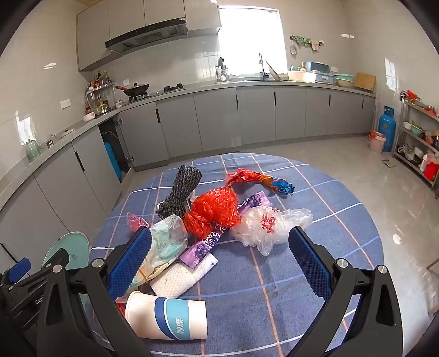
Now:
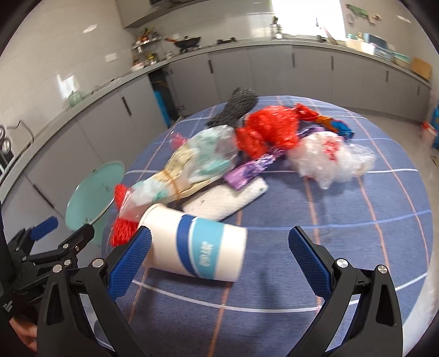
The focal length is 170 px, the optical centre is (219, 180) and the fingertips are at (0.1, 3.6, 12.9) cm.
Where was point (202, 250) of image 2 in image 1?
[176, 324]
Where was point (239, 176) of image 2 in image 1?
[192, 256]
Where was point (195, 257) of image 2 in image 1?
[172, 328]
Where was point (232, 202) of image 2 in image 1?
[190, 277]
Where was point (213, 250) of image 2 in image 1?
[185, 323]
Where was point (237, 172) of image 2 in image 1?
[190, 253]
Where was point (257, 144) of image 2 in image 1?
[203, 226]
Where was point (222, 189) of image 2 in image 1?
[180, 268]
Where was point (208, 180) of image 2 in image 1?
[167, 262]
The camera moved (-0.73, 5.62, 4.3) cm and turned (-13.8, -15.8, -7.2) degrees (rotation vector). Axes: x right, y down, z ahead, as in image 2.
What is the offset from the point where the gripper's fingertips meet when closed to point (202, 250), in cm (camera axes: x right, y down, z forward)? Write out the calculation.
Same point in image 1: (176, 324)
Lens distortion: too large to triangulate
Depth ≈ 12.2 cm
Right of the camera ≈ -1.3 cm
Down from the camera ≈ 5.3 cm
Offset = (right, down, depth) − fingertips = (-1.3, 5.3, 12.2) − (0.1, 3.6, 12.9) = (-1.4, 1.7, -0.7) cm
Would the fingertips close on that exact spot? maybe
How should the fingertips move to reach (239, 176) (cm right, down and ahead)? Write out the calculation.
Same point in image 1: (192, 256)
Lens distortion: too large to triangulate
Depth ≈ 20.8 cm
Right of the camera = (x − centre x) × depth ÷ focal length = (239 − 219) × 20.8 ÷ 170 = 2.4 cm
Down from the camera = (y − centre y) × depth ÷ focal length = (176 − 180) × 20.8 ÷ 170 = -0.5 cm
Offset = (right, down, depth) − fingertips = (2.4, -0.5, 20.8) − (0.1, 3.6, 12.9) = (2.3, -4.1, 7.9) cm
Would the fingertips close on that exact spot? no
